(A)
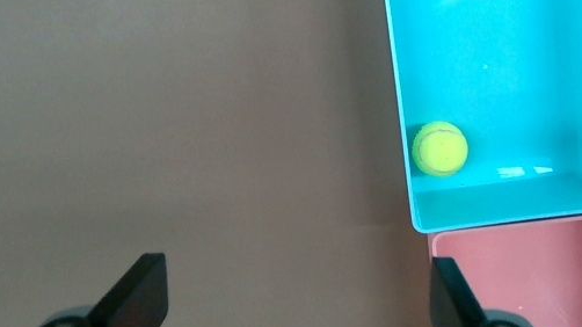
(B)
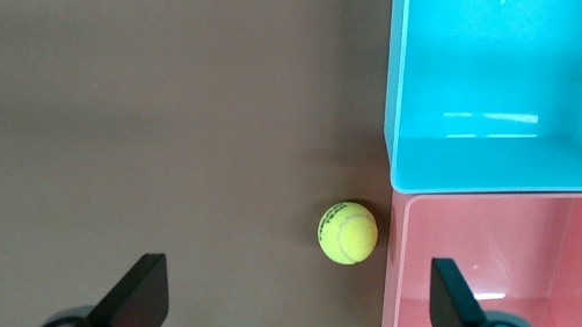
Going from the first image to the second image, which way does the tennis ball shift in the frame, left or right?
left
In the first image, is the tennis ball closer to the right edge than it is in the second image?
yes
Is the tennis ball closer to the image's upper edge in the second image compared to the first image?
no
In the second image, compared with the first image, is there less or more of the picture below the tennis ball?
less
